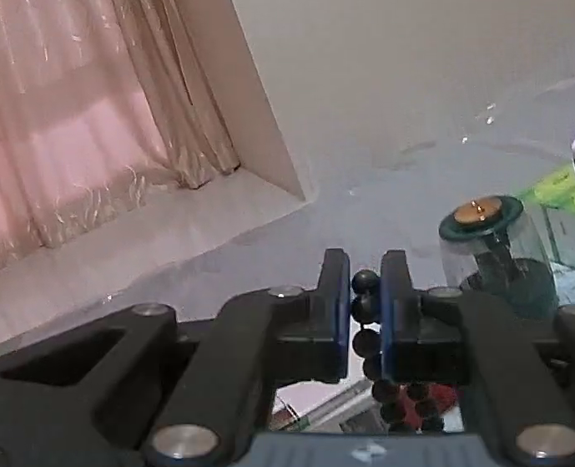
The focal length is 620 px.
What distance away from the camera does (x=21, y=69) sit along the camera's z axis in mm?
1895

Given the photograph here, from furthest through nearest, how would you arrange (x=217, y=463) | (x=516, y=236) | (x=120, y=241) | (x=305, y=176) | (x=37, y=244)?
(x=37, y=244)
(x=120, y=241)
(x=305, y=176)
(x=516, y=236)
(x=217, y=463)

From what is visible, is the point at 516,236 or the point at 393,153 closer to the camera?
the point at 516,236

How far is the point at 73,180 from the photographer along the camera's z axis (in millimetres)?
2022

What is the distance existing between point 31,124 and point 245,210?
865 mm

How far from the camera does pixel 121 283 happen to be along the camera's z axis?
1.432m

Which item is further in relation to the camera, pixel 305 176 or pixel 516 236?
pixel 305 176

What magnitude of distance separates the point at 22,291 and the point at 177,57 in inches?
35.26

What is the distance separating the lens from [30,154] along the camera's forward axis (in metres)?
1.957

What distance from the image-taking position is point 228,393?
0.251 feet

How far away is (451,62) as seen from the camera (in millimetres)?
1517

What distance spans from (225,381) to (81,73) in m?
2.071

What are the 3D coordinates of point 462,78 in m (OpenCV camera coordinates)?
(0.454, -0.399, 1.534)

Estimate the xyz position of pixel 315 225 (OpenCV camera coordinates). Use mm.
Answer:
(60, -16, 1322)

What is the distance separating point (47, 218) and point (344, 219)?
46.19 inches

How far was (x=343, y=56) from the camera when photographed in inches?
56.35

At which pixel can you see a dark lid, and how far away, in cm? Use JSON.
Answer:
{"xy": [506, 221], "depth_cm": 64.6}

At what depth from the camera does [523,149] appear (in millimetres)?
1239
